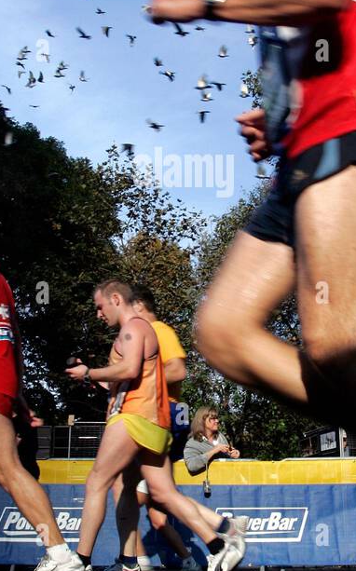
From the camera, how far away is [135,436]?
6.72m

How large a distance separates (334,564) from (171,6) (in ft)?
30.3

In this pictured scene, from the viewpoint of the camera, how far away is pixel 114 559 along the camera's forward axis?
34.8 ft

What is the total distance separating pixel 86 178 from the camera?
119 ft

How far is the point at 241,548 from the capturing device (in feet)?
21.9

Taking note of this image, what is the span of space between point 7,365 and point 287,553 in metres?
5.80

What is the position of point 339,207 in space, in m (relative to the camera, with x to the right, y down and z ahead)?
(0.38, -0.19, 2.32)

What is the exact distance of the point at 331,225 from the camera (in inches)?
90.7

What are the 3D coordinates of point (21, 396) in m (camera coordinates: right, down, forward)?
(-1.04, 0.74, 6.66)

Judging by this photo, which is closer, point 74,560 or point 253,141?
point 253,141

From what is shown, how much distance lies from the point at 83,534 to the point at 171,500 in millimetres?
728

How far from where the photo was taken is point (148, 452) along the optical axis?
22.6 feet

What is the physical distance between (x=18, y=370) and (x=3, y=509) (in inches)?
202

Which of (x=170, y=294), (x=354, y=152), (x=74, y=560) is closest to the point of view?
(x=354, y=152)

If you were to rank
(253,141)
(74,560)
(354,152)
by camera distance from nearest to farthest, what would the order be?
(354,152), (253,141), (74,560)

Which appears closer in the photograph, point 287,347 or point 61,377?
point 287,347

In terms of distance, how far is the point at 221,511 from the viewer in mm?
10630

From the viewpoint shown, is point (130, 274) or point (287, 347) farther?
point (130, 274)

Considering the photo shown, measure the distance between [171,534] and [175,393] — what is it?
121 cm

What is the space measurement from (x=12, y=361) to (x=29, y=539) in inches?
207

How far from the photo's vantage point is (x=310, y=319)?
2.35 metres

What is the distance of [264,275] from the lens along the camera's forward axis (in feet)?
8.95

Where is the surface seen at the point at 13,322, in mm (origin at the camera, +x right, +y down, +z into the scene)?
(-980, 219, 5919)
